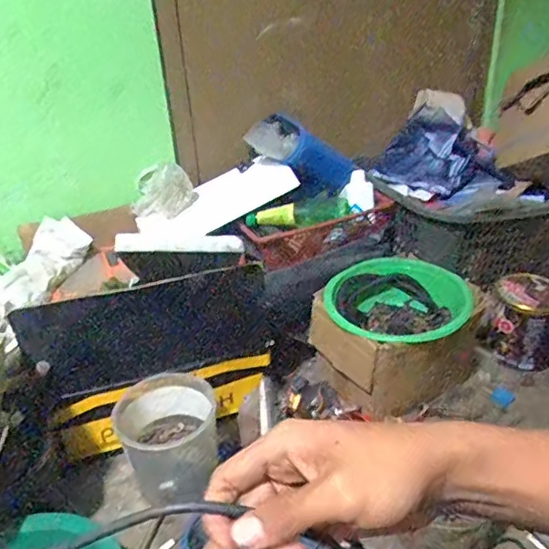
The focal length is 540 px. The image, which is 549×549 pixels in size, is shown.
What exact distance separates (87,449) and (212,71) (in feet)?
2.426

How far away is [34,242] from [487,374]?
95.2 centimetres

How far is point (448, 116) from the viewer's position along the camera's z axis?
1238 mm

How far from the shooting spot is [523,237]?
1.136m

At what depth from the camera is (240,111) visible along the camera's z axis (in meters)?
1.090

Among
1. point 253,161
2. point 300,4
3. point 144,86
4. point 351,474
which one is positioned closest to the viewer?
point 351,474

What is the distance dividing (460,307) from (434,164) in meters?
0.349

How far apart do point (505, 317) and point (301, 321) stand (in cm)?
41.5

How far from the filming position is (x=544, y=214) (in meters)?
1.121

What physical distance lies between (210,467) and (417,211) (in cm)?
66.8

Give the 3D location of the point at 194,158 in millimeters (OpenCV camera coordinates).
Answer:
(-177, -257, 1205)

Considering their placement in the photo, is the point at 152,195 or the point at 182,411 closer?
the point at 182,411

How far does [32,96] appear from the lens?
99.1 cm

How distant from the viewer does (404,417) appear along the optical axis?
1.015 metres

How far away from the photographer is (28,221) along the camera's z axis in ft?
3.595

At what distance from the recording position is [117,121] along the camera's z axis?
1.048 m

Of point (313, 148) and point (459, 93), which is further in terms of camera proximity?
point (459, 93)

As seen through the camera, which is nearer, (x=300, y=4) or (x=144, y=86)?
(x=300, y=4)

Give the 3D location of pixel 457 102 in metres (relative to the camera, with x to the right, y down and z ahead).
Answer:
(0.415, -0.389, 1.228)

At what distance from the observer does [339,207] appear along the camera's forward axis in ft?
3.708

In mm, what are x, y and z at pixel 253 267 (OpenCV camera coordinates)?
(-40, -14, 1020)

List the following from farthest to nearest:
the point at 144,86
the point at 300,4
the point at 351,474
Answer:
the point at 144,86, the point at 300,4, the point at 351,474

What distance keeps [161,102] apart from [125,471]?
69.6cm
